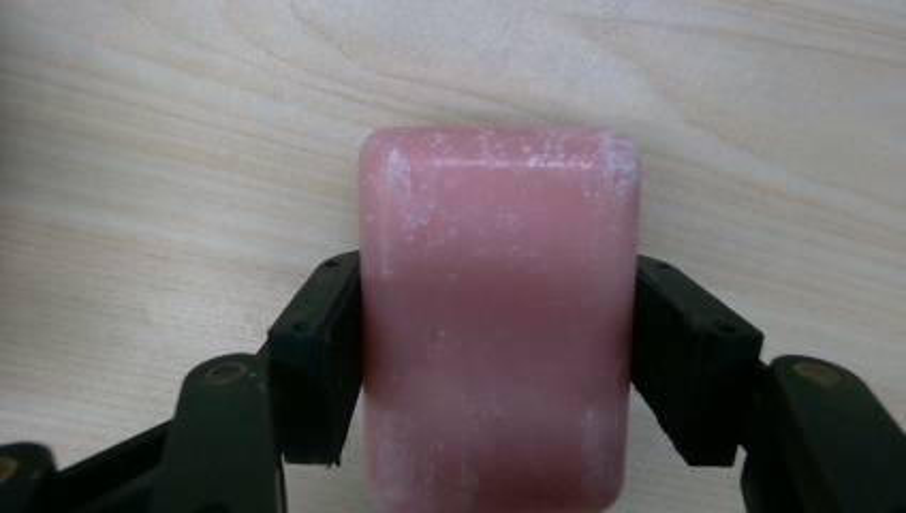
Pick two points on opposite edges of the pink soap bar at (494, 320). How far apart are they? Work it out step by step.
Real span ≈ 4.5 cm
Endpoints: (366, 320), (631, 320)
Apparent span = 631 − 366 = 265 px
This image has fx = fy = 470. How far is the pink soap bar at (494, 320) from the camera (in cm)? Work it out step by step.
Distance = focal length × real span / apparent span = 470 × 4.5 / 265 = 8.0 cm
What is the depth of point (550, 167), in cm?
7.3
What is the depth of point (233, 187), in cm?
11.2
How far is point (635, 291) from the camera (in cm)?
8.4
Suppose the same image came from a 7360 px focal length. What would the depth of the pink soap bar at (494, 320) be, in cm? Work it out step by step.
Distance = focal length × real span / apparent span = 7360 × 4.5 / 265 = 125.0 cm
